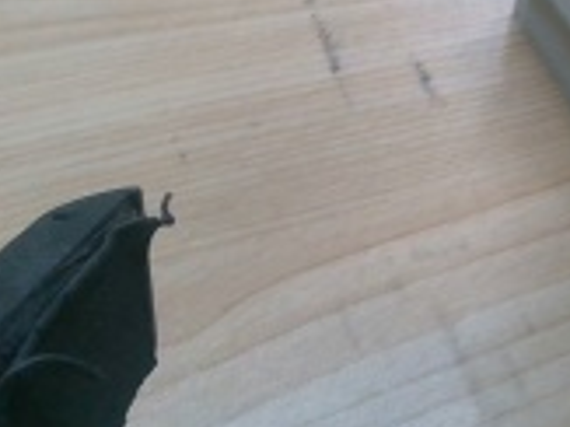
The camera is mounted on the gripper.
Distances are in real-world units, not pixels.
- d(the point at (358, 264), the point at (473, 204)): 31 mm.
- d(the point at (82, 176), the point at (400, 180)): 73 mm.
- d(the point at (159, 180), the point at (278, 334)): 48 mm.
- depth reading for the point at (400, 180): 175 mm.
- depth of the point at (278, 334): 157 mm.
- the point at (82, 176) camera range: 181 mm.
